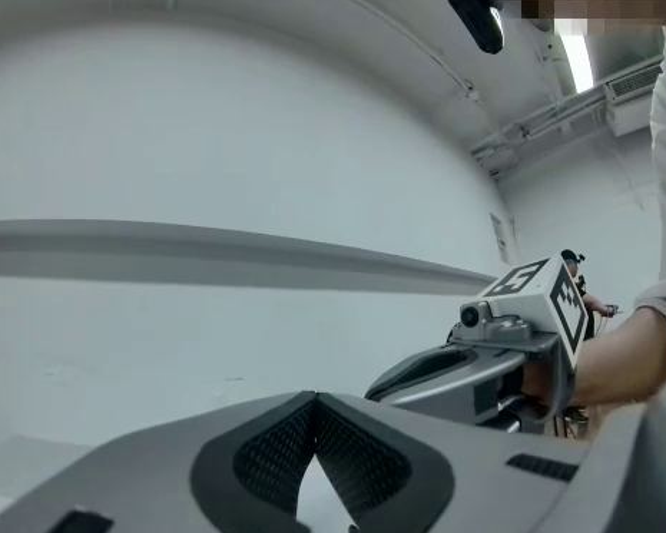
The point at (360, 112) appears at a camera distance of one hundred twenty-seven centimetres.
Along the camera's viewing axis, the point at (292, 102) is ninety-seven centimetres out.
The point at (481, 267) appears at a camera distance of one hundred sixty-nine centimetres.
Between the point at (128, 191) and the point at (370, 166), the one lying at greater depth is the point at (370, 166).
The point at (292, 102) and the point at (128, 191) sit about eighty-eight centimetres from each other.
Seen from the camera, the point at (156, 141) lies at a depth of fifty-seven centimetres.
The point at (171, 222) has a depth from the camera of fifty-five centimetres.
